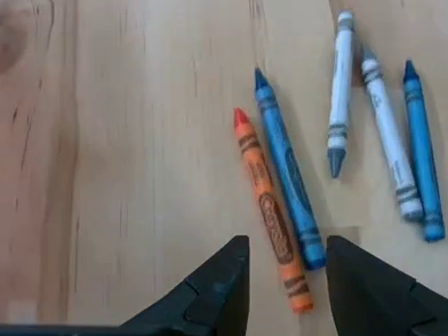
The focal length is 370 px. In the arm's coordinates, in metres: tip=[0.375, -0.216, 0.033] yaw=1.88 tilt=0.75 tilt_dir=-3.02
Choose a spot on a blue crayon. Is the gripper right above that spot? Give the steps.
Blue crayon: pixel (277, 137)
Where the gripper would land: (268, 276)
Offset right in the image ≈ 0.003 m
Offset up in the image ≈ 0.058 m
Image right, in the arm's axes = (cos(yaw), sin(yaw)) = (cos(1.88), sin(1.88)) = (-0.304, 0.953)
Image up, in the arm's axes = (-sin(yaw), cos(yaw)) = (-0.953, -0.304)
Move = offset right · image right + offset up · image up = 0.003 · (-0.304, 0.953) + 0.058 · (-0.953, -0.304) = (-0.056, -0.015) m
Goal = tip + move = (0.375, -0.216) + (-0.056, -0.015) = (0.319, -0.231) m
Length of the move = √((-0.056)² + (-0.015)²) = 0.058 m
Lined up (within 0.02 m)? 0.058 ≥ 0.02, so no
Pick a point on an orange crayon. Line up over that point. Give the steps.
Orange crayon: pixel (254, 159)
Where the gripper would land: (268, 276)
Offset right in the image ≈ -0.007 m
Offset up in the image ≈ 0.047 m
Image right, in the arm's axes = (cos(yaw), sin(yaw)) = (cos(1.88), sin(1.88)) = (-0.304, 0.953)
Image up, in the arm's axes = (-sin(yaw), cos(yaw)) = (-0.953, -0.304)
Move = offset right · image right + offset up · image up = -0.007 · (-0.304, 0.953) + 0.047 · (-0.953, -0.304) = (-0.043, -0.021) m
Goal = tip + move = (0.375, -0.216) + (-0.043, -0.021) = (0.332, -0.237) m
Length of the move = √((-0.043)² + (-0.021)²) = 0.048 m
Lined up to begin with (within 0.02 m)? 0.048 ≥ 0.02, so no
